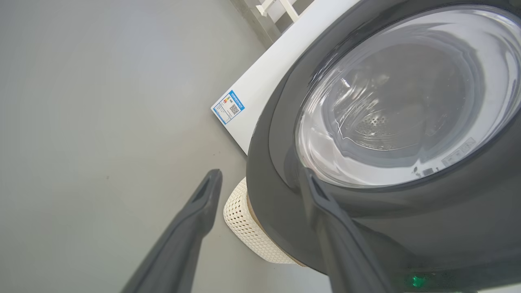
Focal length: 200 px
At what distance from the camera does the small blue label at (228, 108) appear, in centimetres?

Roughly 62.7 cm from the viewpoint.

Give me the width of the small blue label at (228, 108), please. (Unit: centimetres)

It measures about 6.7 cm.

